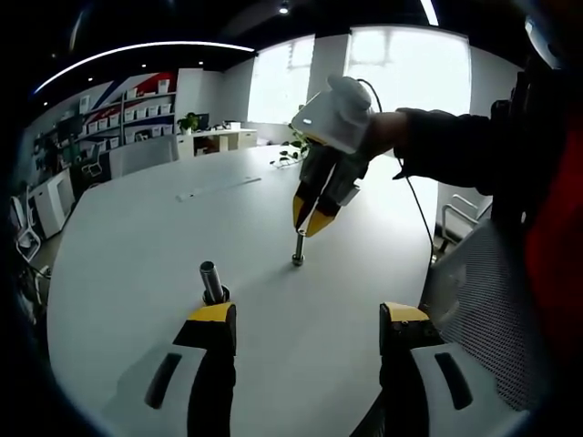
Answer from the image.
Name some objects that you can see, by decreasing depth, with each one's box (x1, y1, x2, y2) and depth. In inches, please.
1. black computer monitor: [196, 113, 210, 130], 114.6 in
2. green potted plant: [178, 112, 199, 135], 95.6 in
3. metal cylinder: [292, 229, 305, 266], 11.6 in
4. metal cylinder: [199, 261, 225, 303], 7.6 in

